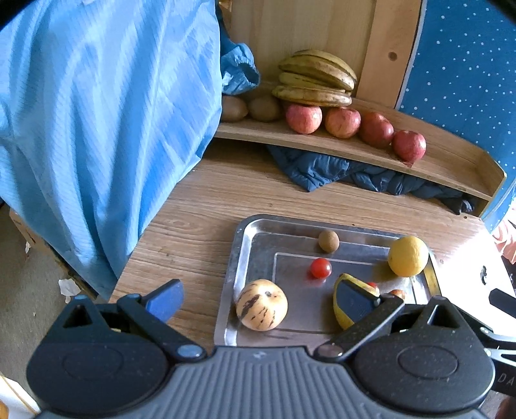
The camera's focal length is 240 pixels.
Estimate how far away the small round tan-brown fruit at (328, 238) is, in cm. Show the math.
True size ≈ 3.0 cm
Edges: (328, 229), (328, 252)
Apparent size = 252 − 229 = 23 px
Distance = focal length × true size ÷ apparent size = 240 × 3.0 ÷ 23 = 31.3 cm
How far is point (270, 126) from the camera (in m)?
0.403
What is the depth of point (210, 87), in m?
0.318
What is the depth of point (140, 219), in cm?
29.5
